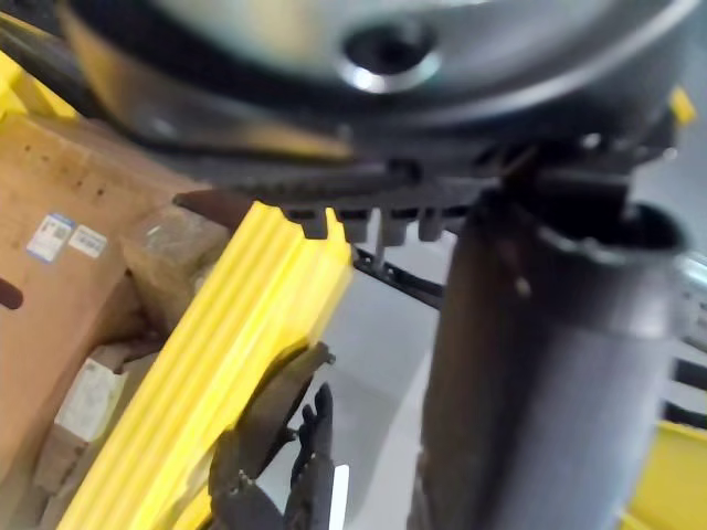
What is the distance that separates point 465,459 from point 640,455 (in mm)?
25

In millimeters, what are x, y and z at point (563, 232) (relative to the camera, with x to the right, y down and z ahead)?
(27, -7, 46)

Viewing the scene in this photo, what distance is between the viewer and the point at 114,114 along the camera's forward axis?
50 mm

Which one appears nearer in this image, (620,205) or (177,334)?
(620,205)

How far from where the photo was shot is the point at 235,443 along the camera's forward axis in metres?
0.31

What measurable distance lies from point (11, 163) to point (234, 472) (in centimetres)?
46.8

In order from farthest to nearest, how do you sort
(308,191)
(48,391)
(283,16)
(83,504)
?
(48,391)
(83,504)
(308,191)
(283,16)

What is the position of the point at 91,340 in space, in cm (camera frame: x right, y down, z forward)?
(-32.2, 6.6, 38.1)

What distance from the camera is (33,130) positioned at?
0.40m

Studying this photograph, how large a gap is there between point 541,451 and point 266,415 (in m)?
0.34

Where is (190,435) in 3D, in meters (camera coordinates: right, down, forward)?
(-0.127, 0.108, 0.236)

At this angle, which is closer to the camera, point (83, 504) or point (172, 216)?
point (83, 504)

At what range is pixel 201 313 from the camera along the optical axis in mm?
233

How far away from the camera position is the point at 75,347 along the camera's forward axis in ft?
1.22

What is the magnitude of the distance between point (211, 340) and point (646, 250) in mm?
244

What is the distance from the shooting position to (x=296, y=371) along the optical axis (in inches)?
14.33

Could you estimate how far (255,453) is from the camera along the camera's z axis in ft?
1.08

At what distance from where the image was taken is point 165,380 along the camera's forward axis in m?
0.23

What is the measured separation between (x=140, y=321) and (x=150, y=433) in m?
0.25

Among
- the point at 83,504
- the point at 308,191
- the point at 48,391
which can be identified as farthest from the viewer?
the point at 48,391

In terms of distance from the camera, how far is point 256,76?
0.04m

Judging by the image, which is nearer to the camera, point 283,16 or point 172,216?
point 283,16

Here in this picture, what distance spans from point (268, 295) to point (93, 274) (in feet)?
0.91
